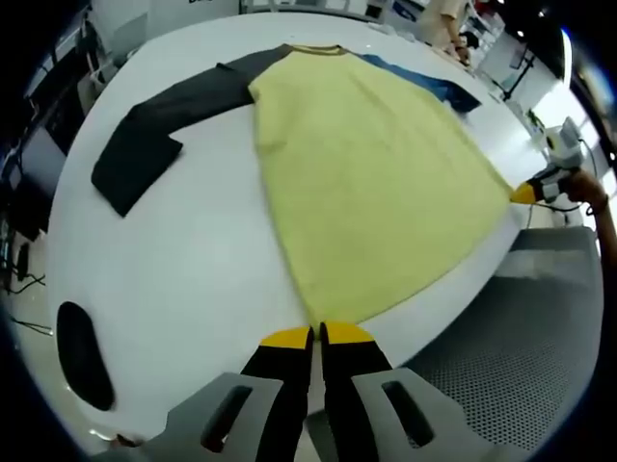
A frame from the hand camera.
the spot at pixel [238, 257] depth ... 132 millimeters.
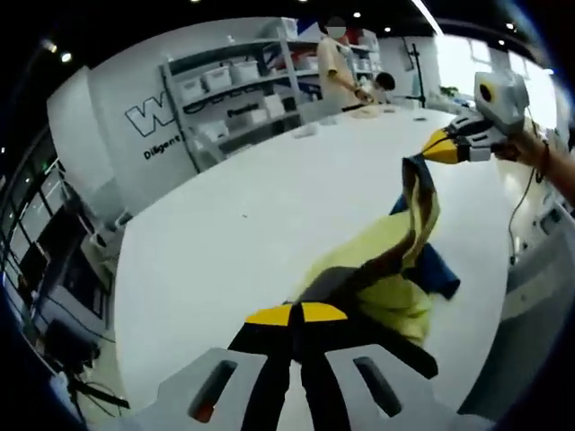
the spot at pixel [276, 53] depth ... 2256 millimeters.
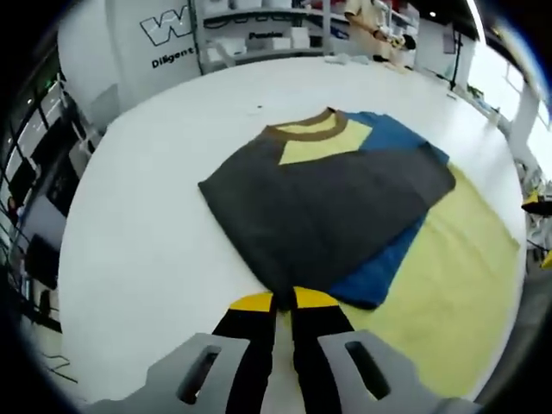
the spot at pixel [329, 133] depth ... 232 millimeters.
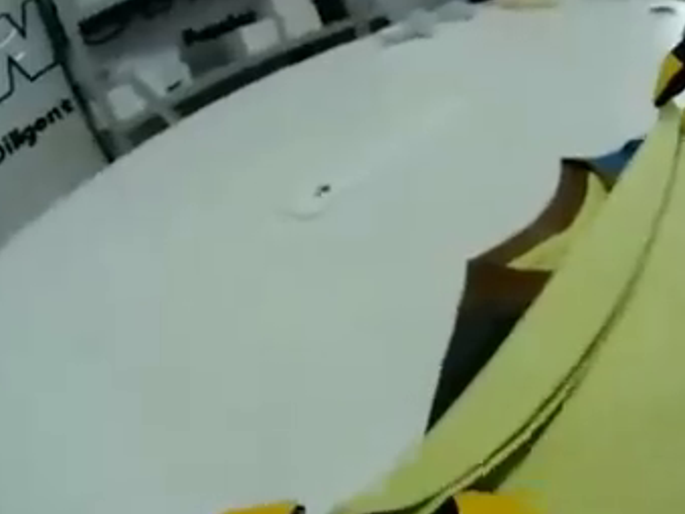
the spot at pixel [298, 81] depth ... 727 millimeters.
